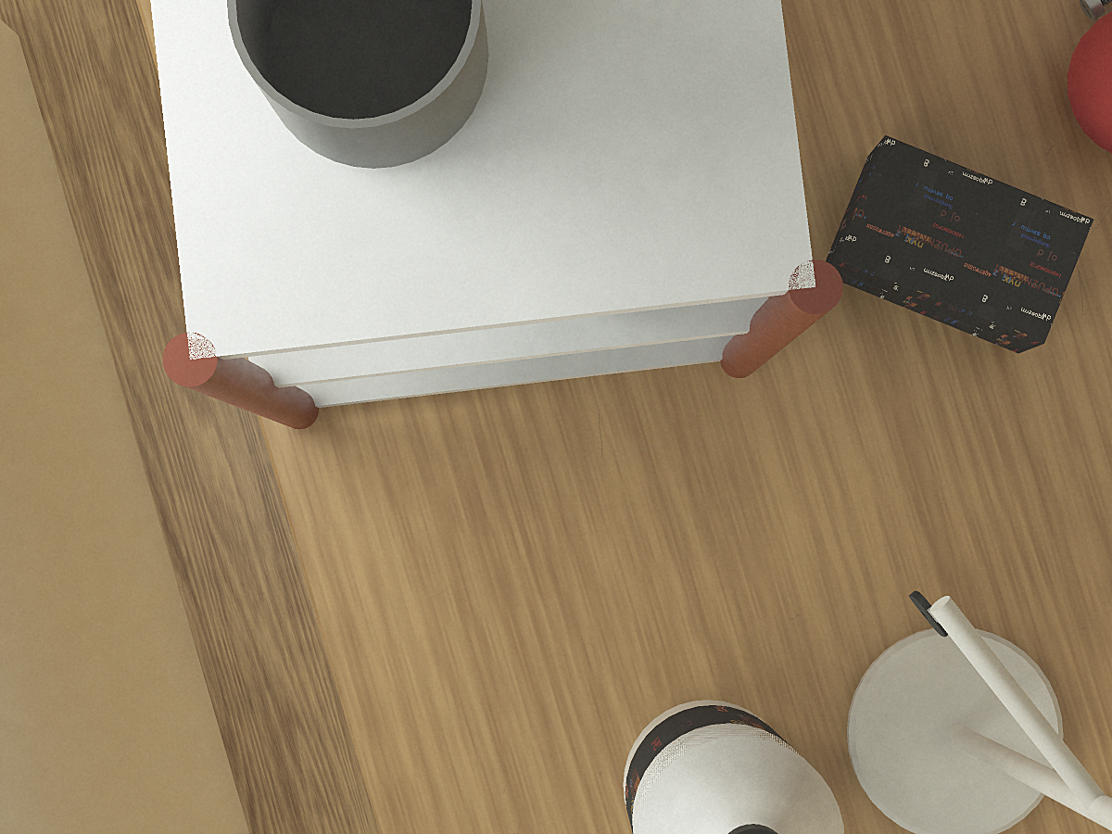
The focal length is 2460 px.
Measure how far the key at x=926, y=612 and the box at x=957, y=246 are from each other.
30 cm.

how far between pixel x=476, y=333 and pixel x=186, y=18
23 cm.

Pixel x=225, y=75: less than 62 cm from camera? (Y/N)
N.

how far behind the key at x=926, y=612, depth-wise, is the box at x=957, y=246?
25 cm.

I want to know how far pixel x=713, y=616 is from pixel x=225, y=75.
48 cm.

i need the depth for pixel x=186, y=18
91 cm.

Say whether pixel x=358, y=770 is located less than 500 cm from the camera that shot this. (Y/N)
Y.

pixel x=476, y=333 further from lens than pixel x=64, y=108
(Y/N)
N.

